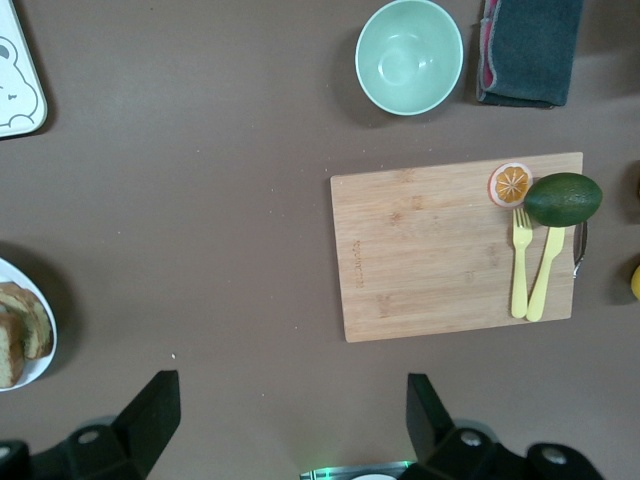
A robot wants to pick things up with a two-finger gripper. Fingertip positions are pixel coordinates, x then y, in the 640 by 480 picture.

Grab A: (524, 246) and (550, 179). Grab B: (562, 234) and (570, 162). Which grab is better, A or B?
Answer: B

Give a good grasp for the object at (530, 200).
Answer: [[545, 233], [573, 164]]

